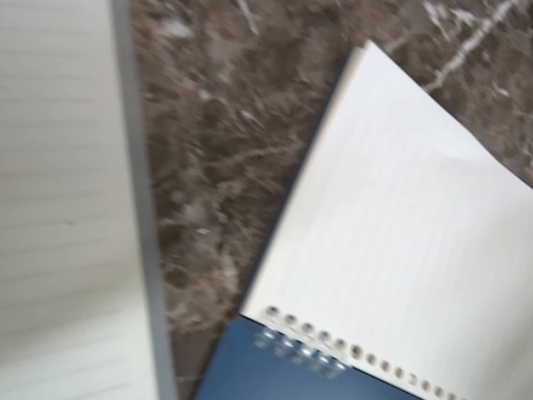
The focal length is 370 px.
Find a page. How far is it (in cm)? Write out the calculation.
Pixel: (419, 256)
Edge pixels: (389, 382), (494, 157)
Apparent size = sqrt((494 - 389)**2 + (382 - 157)**2) = 248 px
True size ~ 15.2 cm
Distance from the camera = focal length * true size / apparent size = 370 * 15.2 / 248 = 22.7 cm
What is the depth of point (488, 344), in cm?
22.8
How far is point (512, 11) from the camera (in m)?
0.275
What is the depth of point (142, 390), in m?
0.145
